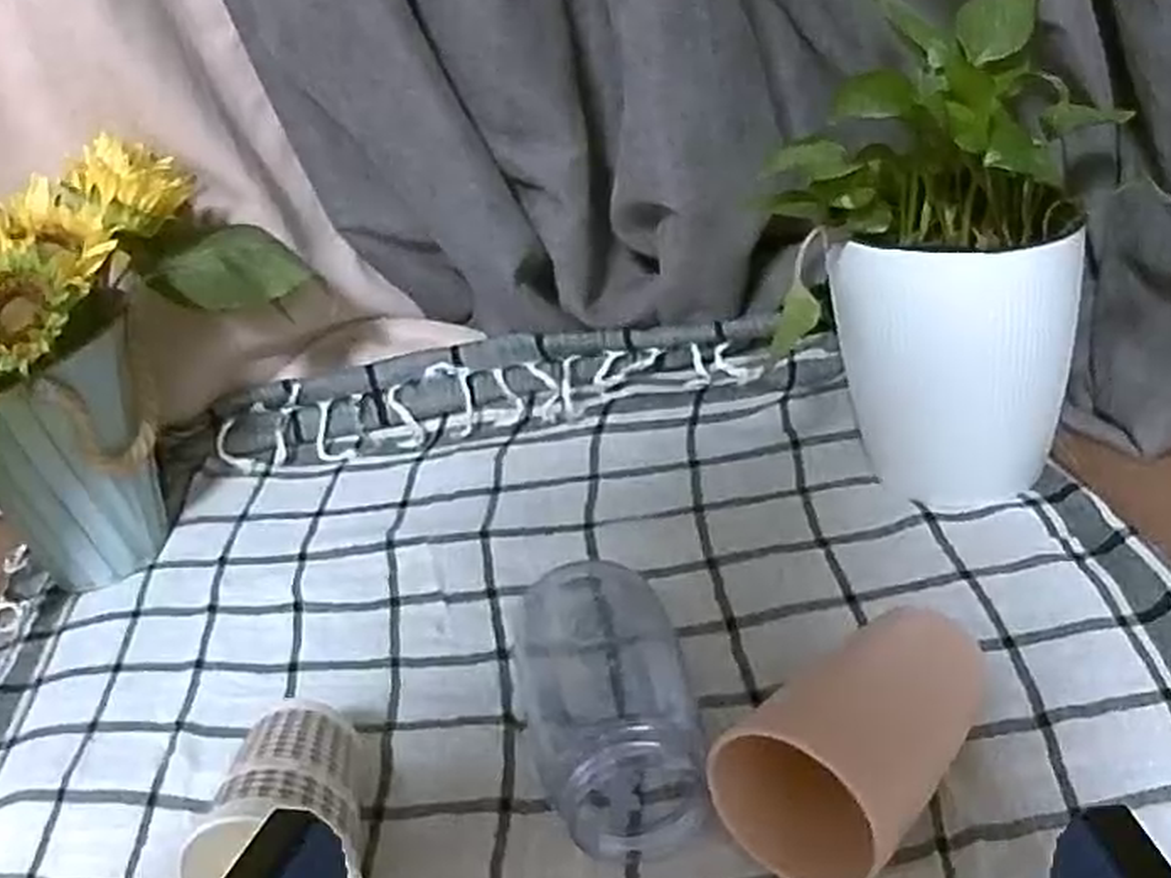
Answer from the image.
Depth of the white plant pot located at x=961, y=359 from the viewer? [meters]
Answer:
About 0.505 meters
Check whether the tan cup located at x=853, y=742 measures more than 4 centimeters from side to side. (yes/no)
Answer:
Yes
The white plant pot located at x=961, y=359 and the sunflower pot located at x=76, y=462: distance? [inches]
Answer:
About 20.5 inches
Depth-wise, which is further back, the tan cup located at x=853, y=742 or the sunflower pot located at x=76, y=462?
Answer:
The sunflower pot
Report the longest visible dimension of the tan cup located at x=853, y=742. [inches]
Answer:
About 4.8 inches
